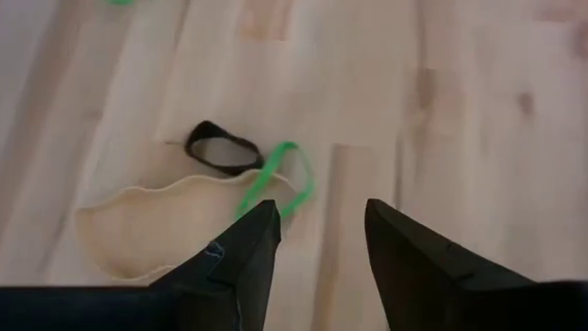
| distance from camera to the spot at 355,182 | 8.7 in |
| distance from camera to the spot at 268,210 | 3.8 in |
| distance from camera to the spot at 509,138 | 8.6 in |
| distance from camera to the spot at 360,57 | 9.7 in |
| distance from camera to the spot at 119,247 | 8.9 in |
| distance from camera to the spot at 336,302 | 7.9 in |
